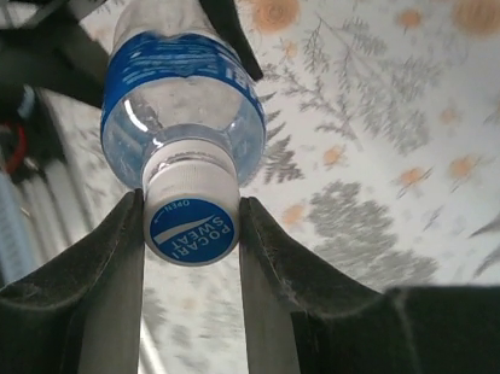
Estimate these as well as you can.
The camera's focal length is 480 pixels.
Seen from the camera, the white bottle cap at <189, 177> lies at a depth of 14 cm.
